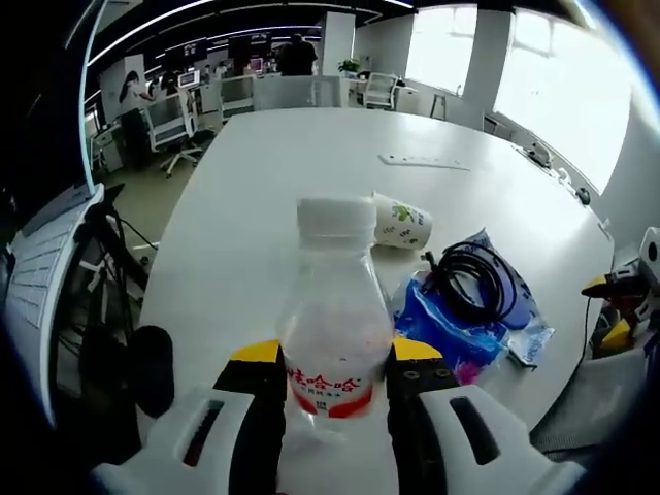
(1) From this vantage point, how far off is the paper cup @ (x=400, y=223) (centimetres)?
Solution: 25.0
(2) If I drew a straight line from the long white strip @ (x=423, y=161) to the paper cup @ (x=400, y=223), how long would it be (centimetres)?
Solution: 35.2
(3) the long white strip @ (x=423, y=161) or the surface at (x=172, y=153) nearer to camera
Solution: long white strip @ (x=423, y=161)
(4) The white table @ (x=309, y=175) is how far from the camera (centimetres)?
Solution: 40.2
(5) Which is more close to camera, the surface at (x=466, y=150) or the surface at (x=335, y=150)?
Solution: surface at (x=335, y=150)
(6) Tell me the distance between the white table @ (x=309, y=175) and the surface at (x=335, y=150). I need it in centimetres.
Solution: 14.6
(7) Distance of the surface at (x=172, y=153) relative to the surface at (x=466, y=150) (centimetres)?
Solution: 301.9
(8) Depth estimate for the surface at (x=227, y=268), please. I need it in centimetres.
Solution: 24.4
